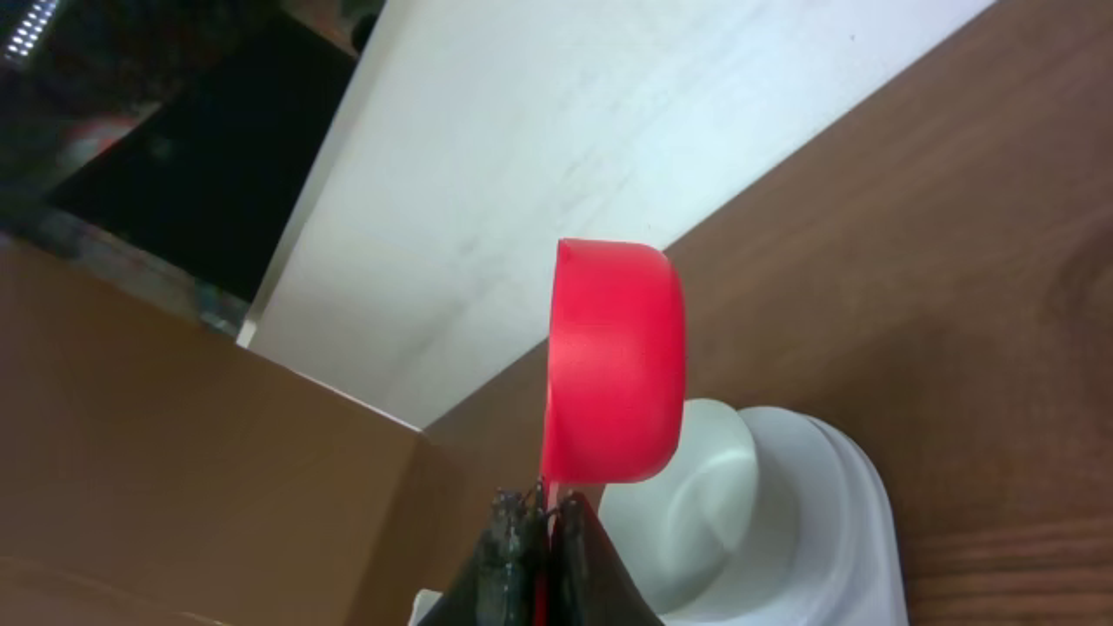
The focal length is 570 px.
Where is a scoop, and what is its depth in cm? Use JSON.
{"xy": [616, 324], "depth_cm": 9.5}
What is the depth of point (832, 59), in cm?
47.8
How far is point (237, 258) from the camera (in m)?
1.070
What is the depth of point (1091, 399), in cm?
24.4
